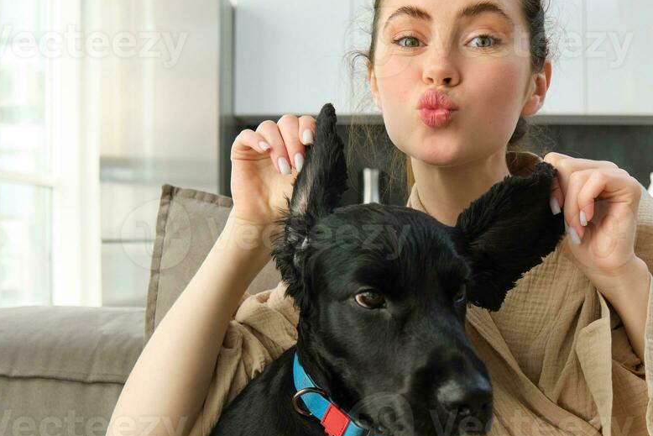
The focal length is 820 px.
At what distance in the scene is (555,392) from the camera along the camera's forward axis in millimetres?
1011

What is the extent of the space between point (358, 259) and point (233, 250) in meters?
0.29

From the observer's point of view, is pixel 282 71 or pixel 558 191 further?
pixel 282 71

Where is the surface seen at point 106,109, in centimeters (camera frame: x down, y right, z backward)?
(-65, -132, -524)

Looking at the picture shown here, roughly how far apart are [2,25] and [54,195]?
3.90ft

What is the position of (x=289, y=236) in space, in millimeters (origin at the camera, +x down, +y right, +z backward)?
(21, -39, -916)

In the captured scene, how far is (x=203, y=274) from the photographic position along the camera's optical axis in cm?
109

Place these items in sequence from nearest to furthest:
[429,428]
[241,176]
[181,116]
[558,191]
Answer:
[429,428], [558,191], [241,176], [181,116]

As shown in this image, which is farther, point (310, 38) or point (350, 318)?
point (310, 38)

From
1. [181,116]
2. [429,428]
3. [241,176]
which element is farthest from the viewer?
[181,116]

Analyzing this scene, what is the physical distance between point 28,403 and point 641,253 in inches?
36.8

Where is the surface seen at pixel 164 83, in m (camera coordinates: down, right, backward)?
(-0.80, -0.95, -5.11)

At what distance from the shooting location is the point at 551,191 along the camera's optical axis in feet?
2.78

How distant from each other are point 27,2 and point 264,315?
473 cm

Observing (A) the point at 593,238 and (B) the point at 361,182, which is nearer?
(A) the point at 593,238

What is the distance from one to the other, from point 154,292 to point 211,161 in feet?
12.5

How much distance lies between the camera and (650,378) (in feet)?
2.83

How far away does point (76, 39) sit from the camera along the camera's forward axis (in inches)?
222

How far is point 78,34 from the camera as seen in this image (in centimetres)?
565

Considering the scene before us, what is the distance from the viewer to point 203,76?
5043 mm

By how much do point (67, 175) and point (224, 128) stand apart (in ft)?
3.97

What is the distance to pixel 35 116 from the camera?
5.47 meters

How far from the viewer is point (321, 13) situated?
17.2 ft
